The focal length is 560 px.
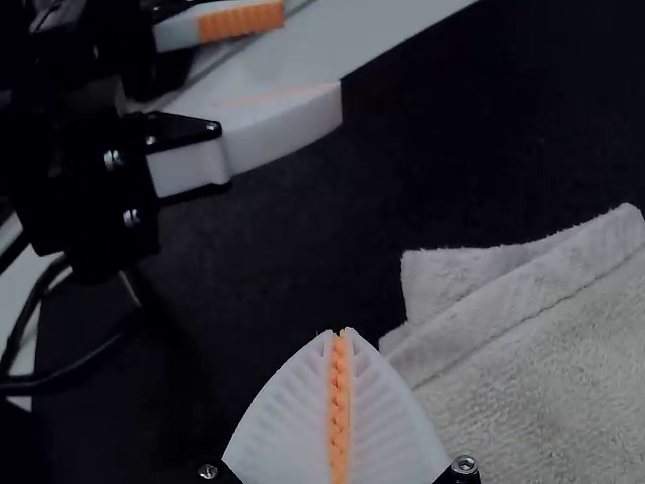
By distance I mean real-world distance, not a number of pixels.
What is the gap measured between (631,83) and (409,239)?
0.478 ft

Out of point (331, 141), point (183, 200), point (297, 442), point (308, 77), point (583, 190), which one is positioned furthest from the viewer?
point (308, 77)

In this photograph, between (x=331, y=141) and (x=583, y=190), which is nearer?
(x=583, y=190)

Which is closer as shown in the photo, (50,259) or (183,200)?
(183,200)

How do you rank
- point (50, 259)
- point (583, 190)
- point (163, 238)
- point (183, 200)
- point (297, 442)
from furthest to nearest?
1. point (50, 259)
2. point (163, 238)
3. point (583, 190)
4. point (183, 200)
5. point (297, 442)

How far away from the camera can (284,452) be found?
0.105 m

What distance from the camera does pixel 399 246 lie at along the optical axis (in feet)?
0.851

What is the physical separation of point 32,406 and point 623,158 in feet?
1.390

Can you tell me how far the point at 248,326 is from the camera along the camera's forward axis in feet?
0.929

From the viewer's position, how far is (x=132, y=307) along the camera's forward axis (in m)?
0.297

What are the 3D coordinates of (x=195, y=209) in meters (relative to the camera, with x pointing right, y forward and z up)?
(-0.092, 0.373, 0.030)

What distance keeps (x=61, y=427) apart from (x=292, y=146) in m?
0.287

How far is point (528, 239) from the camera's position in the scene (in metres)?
0.223

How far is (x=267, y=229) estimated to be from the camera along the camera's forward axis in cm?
31.8

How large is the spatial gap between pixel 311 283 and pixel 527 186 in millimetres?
115

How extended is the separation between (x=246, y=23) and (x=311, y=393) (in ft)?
0.557

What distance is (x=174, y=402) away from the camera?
281mm

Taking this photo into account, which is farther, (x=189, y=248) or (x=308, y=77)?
(x=308, y=77)

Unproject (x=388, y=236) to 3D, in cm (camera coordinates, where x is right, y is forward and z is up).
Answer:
(2.8, 26.7, 0.8)

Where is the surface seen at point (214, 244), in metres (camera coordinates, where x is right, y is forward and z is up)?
(-0.071, 0.338, 0.005)

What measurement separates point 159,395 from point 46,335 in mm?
174

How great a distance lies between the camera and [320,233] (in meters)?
0.293

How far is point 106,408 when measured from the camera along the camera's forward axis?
0.309 m
